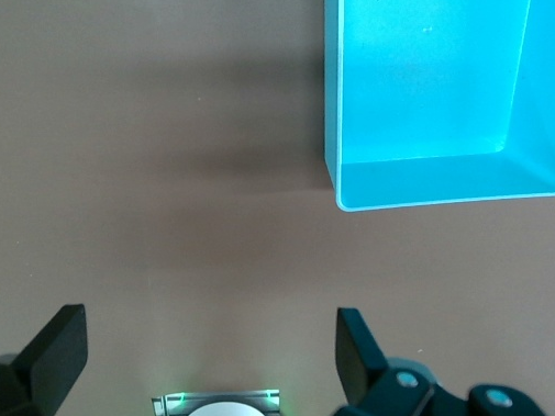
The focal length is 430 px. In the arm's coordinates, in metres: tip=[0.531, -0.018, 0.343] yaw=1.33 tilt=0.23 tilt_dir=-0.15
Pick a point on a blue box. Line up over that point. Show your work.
Blue box: at (458, 0)
Where the gripper would land: (223, 114)
Offset right in the picture ≈ 0.253 m
Offset up in the picture ≈ 0.121 m
Picture right, in the arm's axes = (cos(yaw), sin(yaw)) = (cos(1.33), sin(1.33)) = (0.238, 0.971)
Picture up, in the arm's axes = (-sin(yaw), cos(yaw)) = (-0.971, 0.238)
Move = offset right * picture right + offset up * picture up = 0.253 * (0.238, 0.971) + 0.121 * (-0.971, 0.238) = (-0.057, 0.274) m
New position = tip + move = (0.531, -0.018) + (-0.057, 0.274) = (0.474, 0.256) m
Length of the move = sqrt((-0.057)^2 + 0.274^2) = 0.280 m
Lined up before moving (within 0.02 m)? 0.280 >= 0.02, so no
